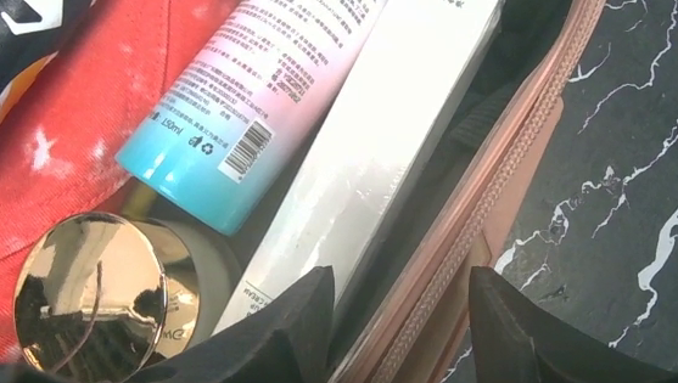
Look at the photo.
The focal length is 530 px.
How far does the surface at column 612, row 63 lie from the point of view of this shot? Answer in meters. 0.234 meters or so.
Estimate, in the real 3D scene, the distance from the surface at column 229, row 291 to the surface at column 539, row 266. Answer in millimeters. Just about 138 millimeters.
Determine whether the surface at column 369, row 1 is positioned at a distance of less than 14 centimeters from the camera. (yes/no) No.
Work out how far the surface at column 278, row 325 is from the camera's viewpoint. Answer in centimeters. 9.8 centimeters, roughly.
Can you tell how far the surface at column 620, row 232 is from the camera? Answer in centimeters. Looks like 22.9 centimeters.
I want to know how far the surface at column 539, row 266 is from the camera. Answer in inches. The surface at column 539, row 266 sits about 9.1 inches away.
